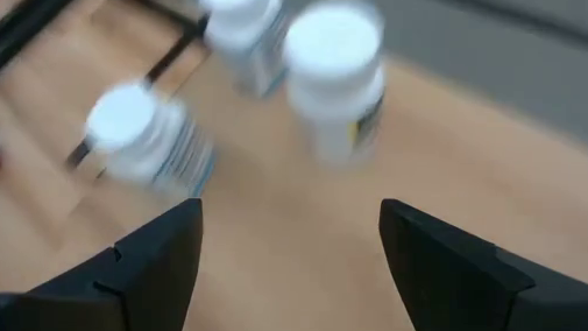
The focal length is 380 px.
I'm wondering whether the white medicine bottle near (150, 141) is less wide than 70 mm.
yep
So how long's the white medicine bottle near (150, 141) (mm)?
84 mm
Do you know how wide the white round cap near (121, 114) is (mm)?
40 mm
